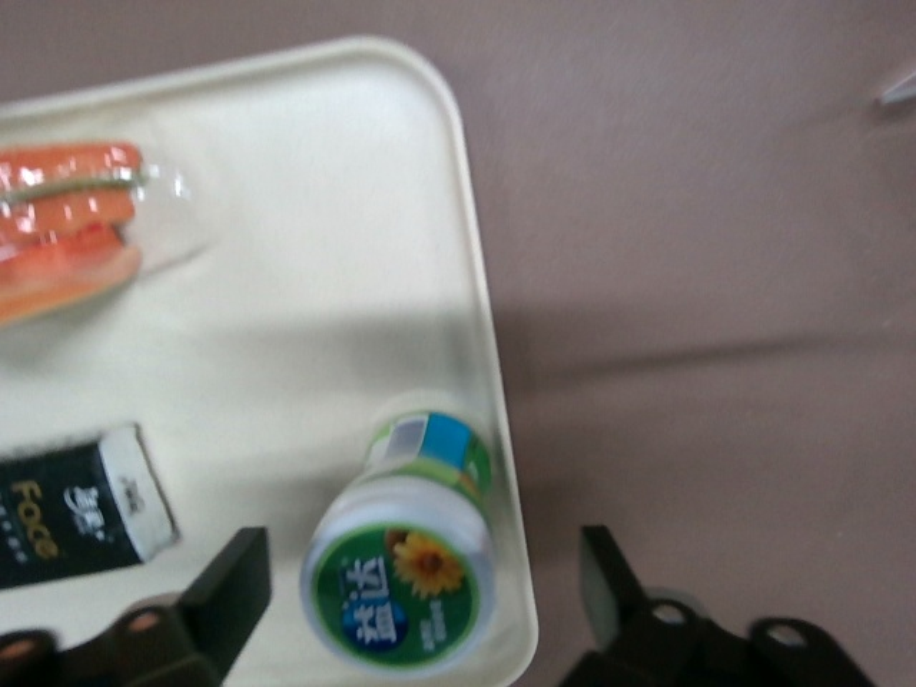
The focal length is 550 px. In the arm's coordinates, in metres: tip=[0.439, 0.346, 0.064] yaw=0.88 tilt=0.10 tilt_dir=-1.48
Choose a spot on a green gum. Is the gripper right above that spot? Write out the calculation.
Green gum: pixel (407, 566)
Going straight down, the gripper lands at: (429, 533)
Error right in the image: about -0.005 m
Error up in the image: about -0.004 m
Image right, in the arm's axes = (cos(yaw), sin(yaw)) = (cos(0.88), sin(0.88)) = (0.637, 0.771)
Image up, in the arm's axes = (-sin(yaw), cos(yaw)) = (-0.771, 0.637)
Move = error right * image right + error up * image up = -0.005 * (0.637, 0.771) + (-0.004) * (-0.771, 0.637) = (0.000, -0.006) m
Goal = tip + move = (0.439, 0.346) + (0.000, -0.006) = (0.439, 0.340) m
Length of the move = sqrt(0.000^2 + (-0.006)^2) = 0.006 m
Lined up (within 0.02 m)? 0.006 < 0.02, so yes
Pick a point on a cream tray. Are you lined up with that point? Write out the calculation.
Cream tray: pixel (286, 286)
Going straight down, the gripper lands at: (429, 533)
Error right in the image: about -0.064 m
Error up in the image: about 0.064 m
Image right, in the arm's axes = (cos(yaw), sin(yaw)) = (cos(0.88), sin(0.88)) = (0.637, 0.771)
Image up, in the arm's axes = (-sin(yaw), cos(yaw)) = (-0.771, 0.637)
Move = error right * image right + error up * image up = -0.064 * (0.637, 0.771) + 0.064 * (-0.771, 0.637) = (-0.090, -0.009) m
Goal = tip + move = (0.439, 0.346) + (-0.090, -0.009) = (0.349, 0.337) m
Length of the move = sqrt((-0.090)^2 + (-0.009)^2) = 0.090 m
Lined up (within 0.02 m)? 0.090 >= 0.02, so no
